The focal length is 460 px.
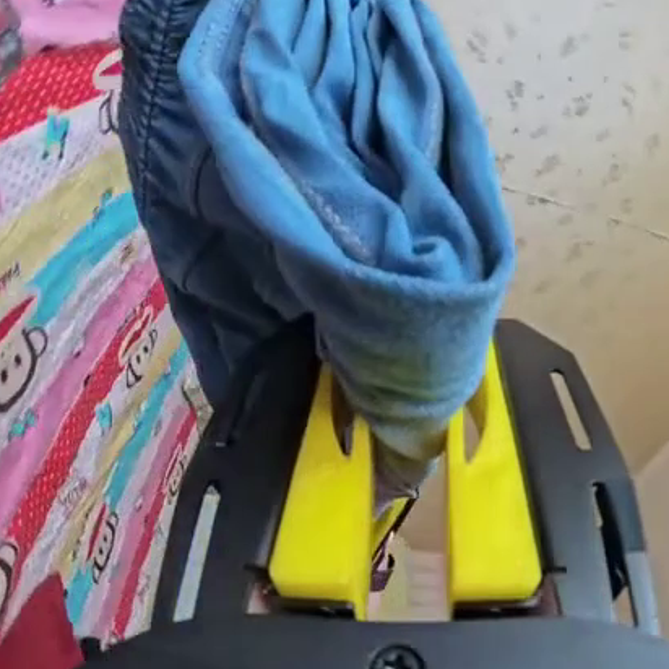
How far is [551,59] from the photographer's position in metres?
0.872

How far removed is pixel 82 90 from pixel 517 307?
1.284 m

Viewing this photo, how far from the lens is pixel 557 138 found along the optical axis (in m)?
0.997

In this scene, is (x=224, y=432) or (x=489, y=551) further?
(x=224, y=432)

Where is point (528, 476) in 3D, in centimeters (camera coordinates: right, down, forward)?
(3.4, 2.6, 7.4)

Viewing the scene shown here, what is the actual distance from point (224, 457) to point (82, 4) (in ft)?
2.358

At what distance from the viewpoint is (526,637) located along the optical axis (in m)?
0.048

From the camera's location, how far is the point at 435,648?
0.160 feet

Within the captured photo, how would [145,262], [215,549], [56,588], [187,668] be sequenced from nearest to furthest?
[187,668], [215,549], [56,588], [145,262]

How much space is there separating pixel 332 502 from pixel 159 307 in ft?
3.788

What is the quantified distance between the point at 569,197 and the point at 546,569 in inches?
49.76

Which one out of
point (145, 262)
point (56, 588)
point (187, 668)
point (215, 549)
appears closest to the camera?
point (187, 668)

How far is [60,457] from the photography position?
30.10 inches

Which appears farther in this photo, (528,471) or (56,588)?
(56,588)

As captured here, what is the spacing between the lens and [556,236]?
1182 mm

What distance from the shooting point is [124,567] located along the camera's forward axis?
106.8 cm

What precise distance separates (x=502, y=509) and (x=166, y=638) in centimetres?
5.6

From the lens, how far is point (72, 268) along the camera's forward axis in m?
0.713

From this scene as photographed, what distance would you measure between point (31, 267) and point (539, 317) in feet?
4.461

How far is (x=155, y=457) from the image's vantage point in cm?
125.6

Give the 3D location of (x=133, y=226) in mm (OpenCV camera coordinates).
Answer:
(-421, -216, 900)

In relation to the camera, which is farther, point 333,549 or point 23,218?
point 23,218

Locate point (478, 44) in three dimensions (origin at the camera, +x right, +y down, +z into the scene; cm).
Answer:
(31.2, -67.5, 89.5)
